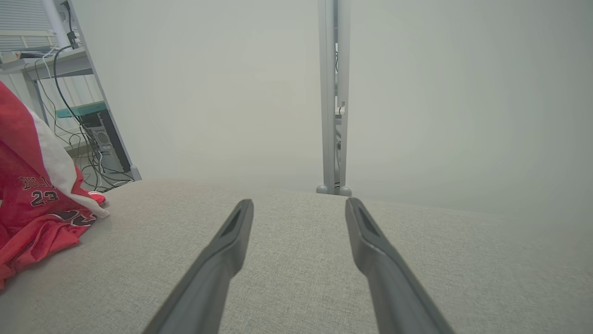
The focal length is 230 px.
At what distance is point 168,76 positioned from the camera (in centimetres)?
78.8

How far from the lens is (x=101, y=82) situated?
921 millimetres

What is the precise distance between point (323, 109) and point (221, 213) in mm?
419

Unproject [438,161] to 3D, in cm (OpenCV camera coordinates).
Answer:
(37.2, -6.5, 59.1)

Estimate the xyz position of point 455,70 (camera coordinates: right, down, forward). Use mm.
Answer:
(355, -256, 494)

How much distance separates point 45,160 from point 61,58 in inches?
39.85

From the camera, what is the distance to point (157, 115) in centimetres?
89.4

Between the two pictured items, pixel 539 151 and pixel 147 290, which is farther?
pixel 539 151

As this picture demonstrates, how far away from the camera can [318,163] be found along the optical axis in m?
0.73

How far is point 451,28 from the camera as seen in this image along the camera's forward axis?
46.5 cm

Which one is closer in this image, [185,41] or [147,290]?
[147,290]

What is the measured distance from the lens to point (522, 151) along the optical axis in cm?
50.4

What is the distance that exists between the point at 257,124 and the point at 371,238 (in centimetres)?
71.5

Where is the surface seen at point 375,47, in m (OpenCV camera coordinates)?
(0.189, -0.331, 0.538)

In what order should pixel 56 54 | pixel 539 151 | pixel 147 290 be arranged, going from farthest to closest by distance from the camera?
pixel 56 54, pixel 539 151, pixel 147 290

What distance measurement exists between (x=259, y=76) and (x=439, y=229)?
1.979 feet

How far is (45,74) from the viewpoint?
3.421ft

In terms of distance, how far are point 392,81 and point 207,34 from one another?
0.55 meters

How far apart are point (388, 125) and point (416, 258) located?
1.395 ft

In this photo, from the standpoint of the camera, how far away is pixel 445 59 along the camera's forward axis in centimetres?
49.3

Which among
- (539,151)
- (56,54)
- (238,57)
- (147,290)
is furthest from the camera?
(56,54)

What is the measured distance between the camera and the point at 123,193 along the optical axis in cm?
52.7
